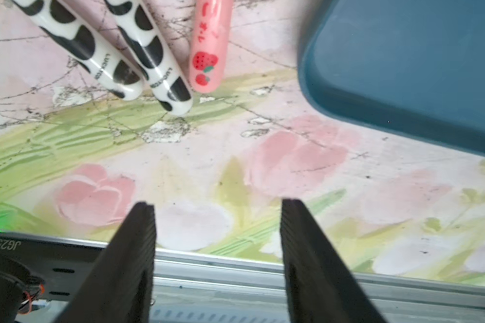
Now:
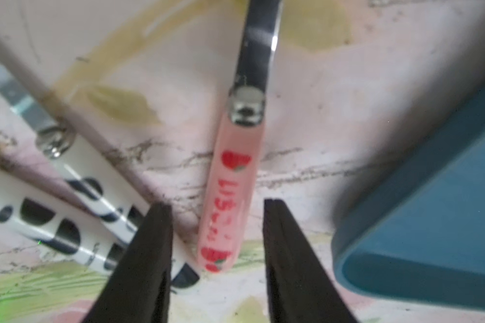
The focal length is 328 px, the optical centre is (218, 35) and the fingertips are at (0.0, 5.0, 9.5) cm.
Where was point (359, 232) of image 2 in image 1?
[314, 29]
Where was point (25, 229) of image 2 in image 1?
[51, 25]
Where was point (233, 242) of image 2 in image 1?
[219, 43]
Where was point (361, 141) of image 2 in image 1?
out of view
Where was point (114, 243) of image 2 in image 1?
[121, 60]
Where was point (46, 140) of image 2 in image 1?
out of view
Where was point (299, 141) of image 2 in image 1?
out of view
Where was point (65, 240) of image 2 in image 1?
[81, 48]
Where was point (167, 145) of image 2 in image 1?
out of view
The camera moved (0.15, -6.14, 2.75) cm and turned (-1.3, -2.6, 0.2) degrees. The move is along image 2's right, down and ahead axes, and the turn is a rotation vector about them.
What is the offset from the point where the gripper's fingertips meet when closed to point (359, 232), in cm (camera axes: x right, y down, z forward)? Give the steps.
In image 1: (314, 29)
Lens distortion: small
Without the rotation = (314, 29) rotated by (1.3, 2.6, -0.2) degrees = (330, 21)
Shift in y = 21 - 232 = -211 px
Pixels from centre = 21 - 35 = -14 px
Depth = (focal length × move down - pixels from centre × move ahead) / shift = (328 × (-6.14) - (-14) × 2.75) / (-211) = (-2013.92 - (-38.5)) / (-211) = -1975.42 / (-211) = 9.4 cm
Right of the camera ≈ 4.0 cm
Down from the camera ≈ 5.3 cm
Offset = (right, down, depth) - fingertips = (4.0, 5.3, 9.4) - (0.0, 5.0, 9.5) = (4.0, 0.3, -0.1) cm
Is that point where the fingertips would close? maybe
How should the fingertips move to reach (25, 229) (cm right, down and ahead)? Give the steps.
In image 1: (51, 25)
Lens distortion: small
Without the rotation = (51, 25) rotated by (1.3, 2.6, -0.2) degrees = (69, 18)
Shift in y = 18 - 229 = -211 px
Pixels from centre = 18 - 35 = -17 px
Depth = (focal length × move down - pixels from centre × move ahead) / shift = (328 × (-6.14) - (-17) × 2.75) / (-211) = (-2013.92 - (-46.75)) / (-211) = -1967.17 / (-211) = 9.3 cm
Right of the camera ≈ -5.5 cm
Down from the camera ≈ 5.2 cm
Offset = (right, down, depth) - fingertips = (-5.5, 5.2, 9.3) - (0.0, 5.0, 9.5) = (-5.5, 0.2, -0.2) cm
Is that point where the fingertips would close? no
